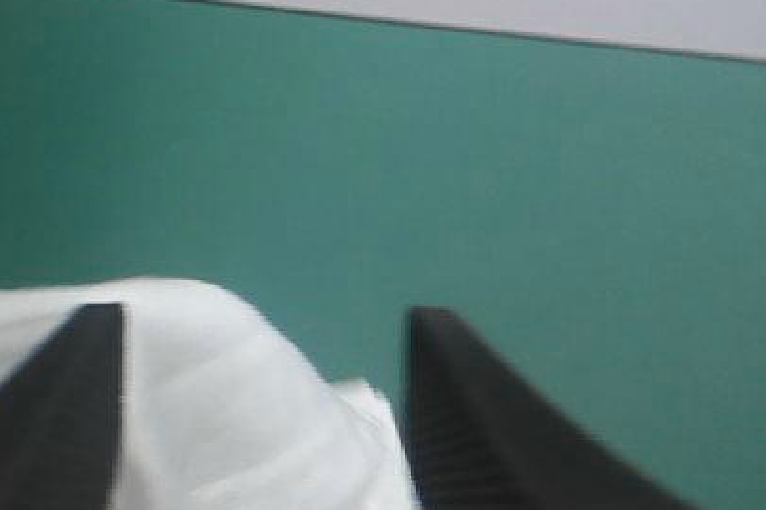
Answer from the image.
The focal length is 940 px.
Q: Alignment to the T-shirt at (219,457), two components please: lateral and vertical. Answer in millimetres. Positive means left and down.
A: (14, 142)
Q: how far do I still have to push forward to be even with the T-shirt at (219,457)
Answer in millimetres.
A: 152
